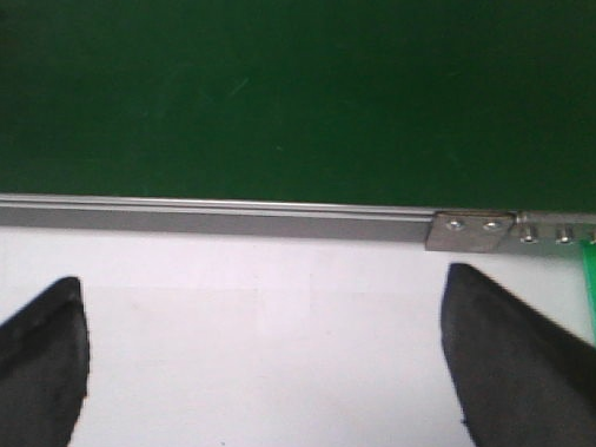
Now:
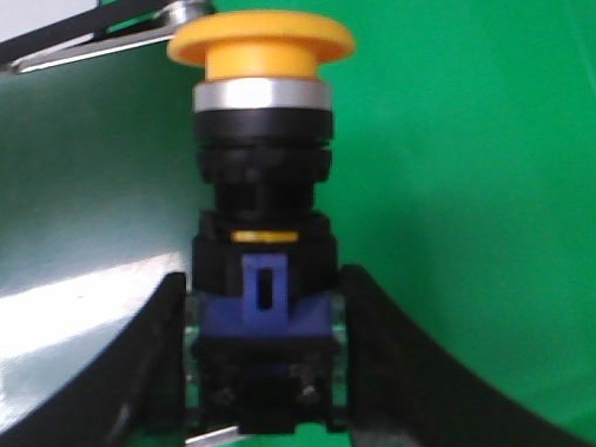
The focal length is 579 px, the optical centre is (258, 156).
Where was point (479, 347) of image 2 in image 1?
out of view
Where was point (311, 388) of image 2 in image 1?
on the gripper
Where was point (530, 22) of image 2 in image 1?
out of view
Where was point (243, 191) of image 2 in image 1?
moved
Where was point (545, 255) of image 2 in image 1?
out of view
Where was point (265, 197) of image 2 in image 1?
moved
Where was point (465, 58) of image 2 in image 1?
out of view
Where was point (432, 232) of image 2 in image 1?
out of view
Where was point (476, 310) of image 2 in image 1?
out of view
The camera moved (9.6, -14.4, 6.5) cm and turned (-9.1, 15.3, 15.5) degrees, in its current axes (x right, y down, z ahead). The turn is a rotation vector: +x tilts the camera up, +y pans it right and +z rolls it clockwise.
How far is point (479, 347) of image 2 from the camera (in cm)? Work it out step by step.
In image 1: out of view, so can't triangulate
Depth: about 28.3 cm
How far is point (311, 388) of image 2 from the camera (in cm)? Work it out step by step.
In image 1: it moves with the camera, so can't triangulate
Depth: about 10.3 cm
